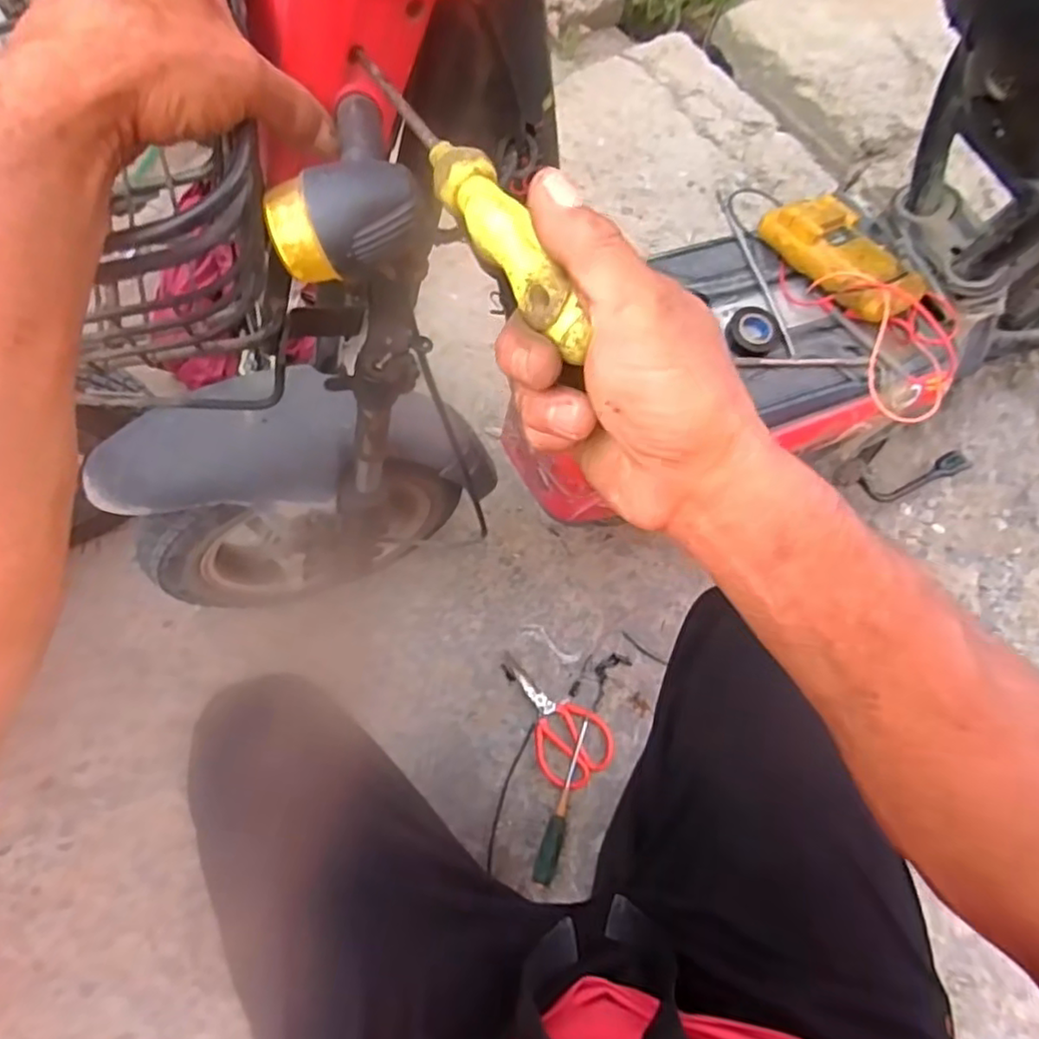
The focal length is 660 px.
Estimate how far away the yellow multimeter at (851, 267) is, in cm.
75.9
